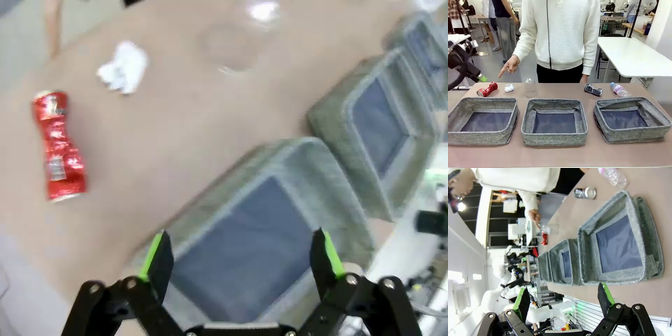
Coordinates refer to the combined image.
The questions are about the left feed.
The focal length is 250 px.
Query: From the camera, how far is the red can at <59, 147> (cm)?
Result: 23.4
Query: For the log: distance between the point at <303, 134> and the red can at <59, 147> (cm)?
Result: 33.3
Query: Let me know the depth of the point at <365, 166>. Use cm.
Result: 31.6
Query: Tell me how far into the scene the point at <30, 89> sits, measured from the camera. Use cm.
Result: 25.2
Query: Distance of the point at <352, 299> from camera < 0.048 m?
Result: no
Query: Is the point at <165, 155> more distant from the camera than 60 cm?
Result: no
